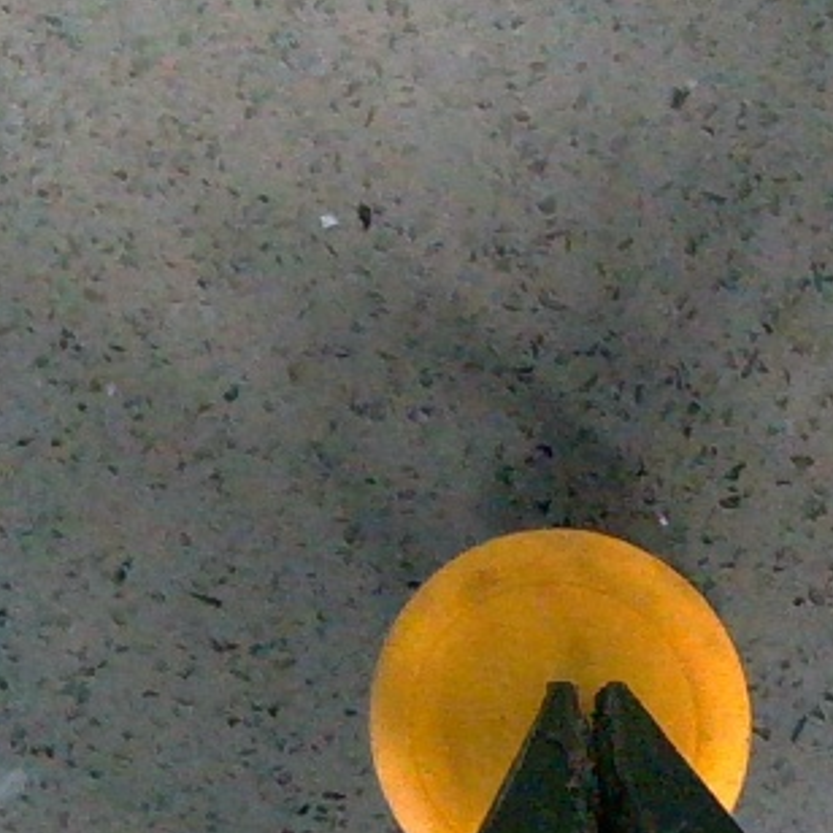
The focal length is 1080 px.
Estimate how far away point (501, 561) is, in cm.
10.4
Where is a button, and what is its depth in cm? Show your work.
Position in the image: (501, 642)
Opposite edges: (368, 732), (734, 645)
Size in the image = √((734 − 368)² + (732 − 645)²) = 376 px
Physical size ≈ 3.6 cm
Distance = focal length × physical size / size in the image = 1080 × 3.6 / 376 = 10.3 cm
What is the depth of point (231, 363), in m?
0.174
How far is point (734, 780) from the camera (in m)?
0.099
